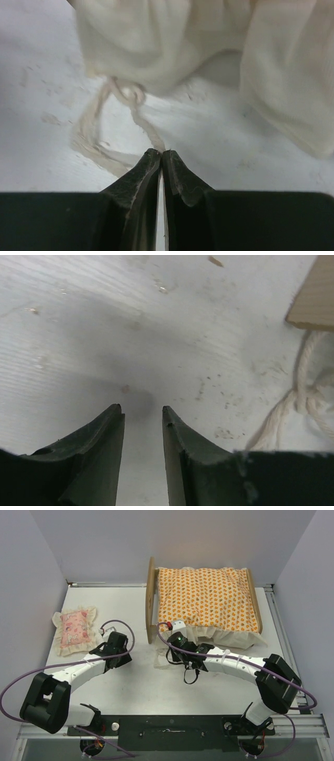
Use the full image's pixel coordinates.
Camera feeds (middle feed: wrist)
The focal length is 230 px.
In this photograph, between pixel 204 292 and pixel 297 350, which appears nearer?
pixel 204 292

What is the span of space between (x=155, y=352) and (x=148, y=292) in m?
0.04

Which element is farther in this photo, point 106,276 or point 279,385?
point 279,385

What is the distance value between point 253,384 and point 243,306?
6.7cm

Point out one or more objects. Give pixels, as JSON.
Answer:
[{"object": "knotted cord", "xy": [302, 396]}]

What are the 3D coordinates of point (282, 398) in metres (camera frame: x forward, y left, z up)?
(0.217, -0.106, -0.017)

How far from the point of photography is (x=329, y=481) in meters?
0.03

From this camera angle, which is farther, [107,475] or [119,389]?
[119,389]

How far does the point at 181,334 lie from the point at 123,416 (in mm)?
74

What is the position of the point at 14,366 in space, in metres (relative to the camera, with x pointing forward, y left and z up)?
(0.138, 0.099, 0.009)

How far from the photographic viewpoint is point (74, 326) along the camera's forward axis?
0.14 m

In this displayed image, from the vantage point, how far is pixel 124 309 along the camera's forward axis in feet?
0.49

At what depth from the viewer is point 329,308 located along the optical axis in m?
0.16

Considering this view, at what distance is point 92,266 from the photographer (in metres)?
0.14

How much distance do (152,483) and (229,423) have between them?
0.286 feet

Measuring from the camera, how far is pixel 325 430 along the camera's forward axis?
0.820 feet

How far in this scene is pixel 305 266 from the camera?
18.5 centimetres

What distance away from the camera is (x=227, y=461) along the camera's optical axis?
0.127 ft
